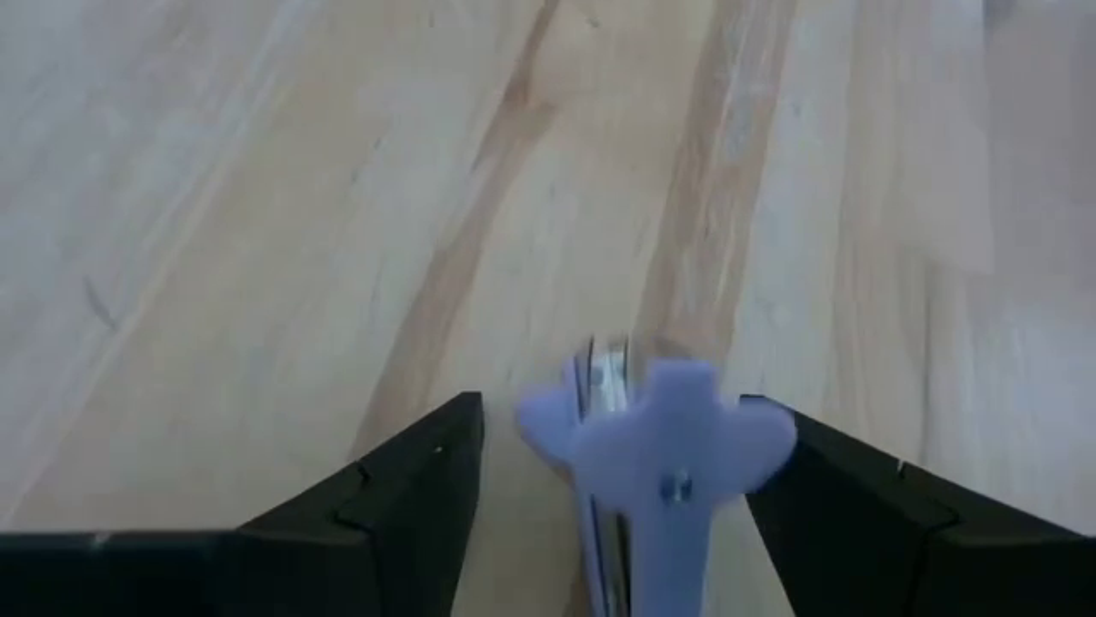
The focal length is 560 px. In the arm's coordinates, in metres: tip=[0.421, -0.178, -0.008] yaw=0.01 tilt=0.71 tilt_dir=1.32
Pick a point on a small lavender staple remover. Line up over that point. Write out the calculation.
Small lavender staple remover: at (660, 461)
Where the gripper would land: (603, 411)
Gap right in the image ≈ 0.004 m
Gap up in the image ≈ -0.011 m
Image right, in the arm's axes = (cos(yaw), sin(yaw)) = (cos(0.01), sin(0.01)) = (1.000, 0.010)
Image up, in the arm's axes = (-sin(yaw), cos(yaw)) = (-0.010, 1.000)
Move = gap right · image right + gap up · image up = 0.004 · (1.000, 0.010) + (-0.011) · (-0.010, 1.000) = (0.004, -0.011) m
Target = tip + move = (0.421, -0.178) + (0.004, -0.011) = (0.425, -0.189) m
Distance to move = √(0.004² + (-0.011)²) = 0.012 m
Lined up before the move (within 0.02 m)? 0.012 < 0.02, so yes
